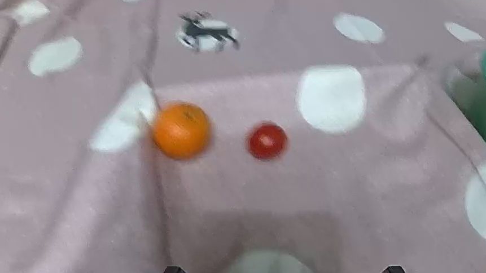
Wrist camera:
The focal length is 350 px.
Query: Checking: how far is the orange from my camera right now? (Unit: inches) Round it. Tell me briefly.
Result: 9 inches or so.
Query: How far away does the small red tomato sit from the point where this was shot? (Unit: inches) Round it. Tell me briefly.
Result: About 10 inches from the camera.
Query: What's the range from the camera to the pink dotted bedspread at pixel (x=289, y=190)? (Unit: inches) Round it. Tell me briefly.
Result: Roughly 10 inches.
